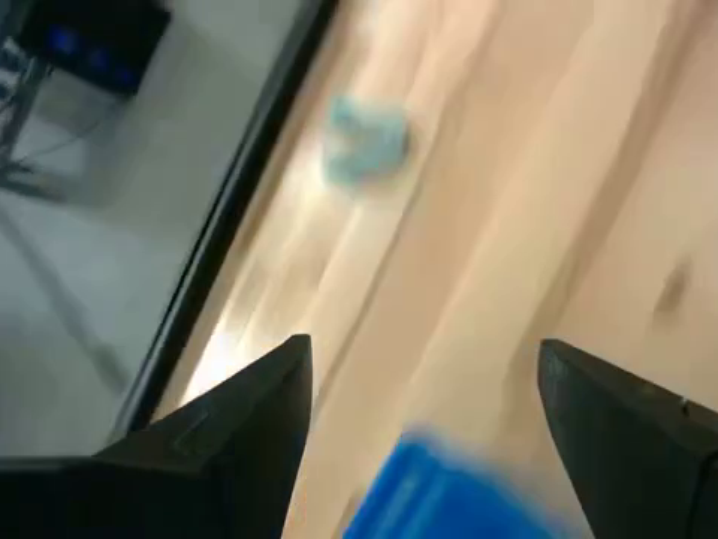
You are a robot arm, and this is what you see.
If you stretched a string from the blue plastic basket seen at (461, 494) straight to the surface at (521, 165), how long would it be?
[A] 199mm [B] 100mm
[A] 199mm
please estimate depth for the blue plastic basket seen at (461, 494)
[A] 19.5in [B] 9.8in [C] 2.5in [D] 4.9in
[B] 9.8in
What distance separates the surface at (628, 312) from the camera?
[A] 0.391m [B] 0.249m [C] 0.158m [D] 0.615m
[B] 0.249m
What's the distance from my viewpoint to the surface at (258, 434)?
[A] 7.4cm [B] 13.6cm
[A] 7.4cm
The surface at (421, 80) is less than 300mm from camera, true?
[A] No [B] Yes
[A] No
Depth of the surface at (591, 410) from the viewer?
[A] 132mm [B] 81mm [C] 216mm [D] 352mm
[B] 81mm
